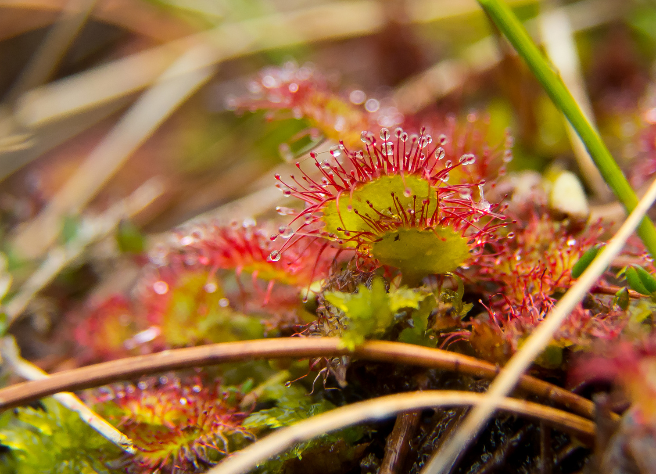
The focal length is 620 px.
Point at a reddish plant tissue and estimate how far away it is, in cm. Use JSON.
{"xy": [175, 422], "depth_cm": 4.5}
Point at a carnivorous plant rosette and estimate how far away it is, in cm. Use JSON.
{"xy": [393, 204], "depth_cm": 4.1}
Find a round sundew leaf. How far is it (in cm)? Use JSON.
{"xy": [378, 202], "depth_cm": 4.1}
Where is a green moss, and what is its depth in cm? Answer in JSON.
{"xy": [372, 309], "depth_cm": 3.8}
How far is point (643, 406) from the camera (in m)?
0.031
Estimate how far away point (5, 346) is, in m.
0.054
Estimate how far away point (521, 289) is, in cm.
4.3
